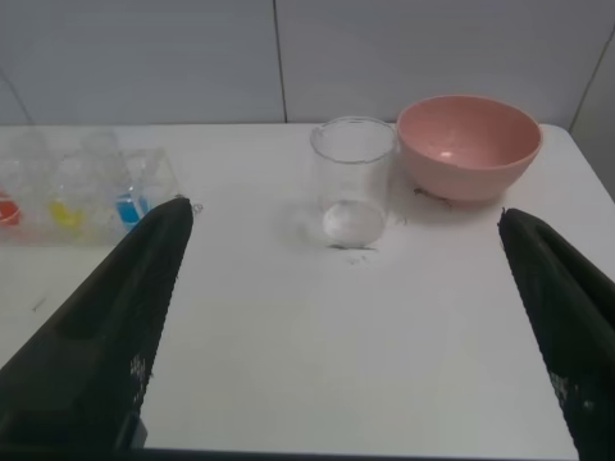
[INFO] depth at the spot at (x=577, y=37): 0.495 meters
[INFO] straight-line distance the spot at (x=529, y=37) to the spot at (x=574, y=85): 0.096 meters
[INFO] range to the spot at (x=153, y=178): 0.439 meters
[INFO] viewer distance to the spot at (x=577, y=300): 0.086 meters
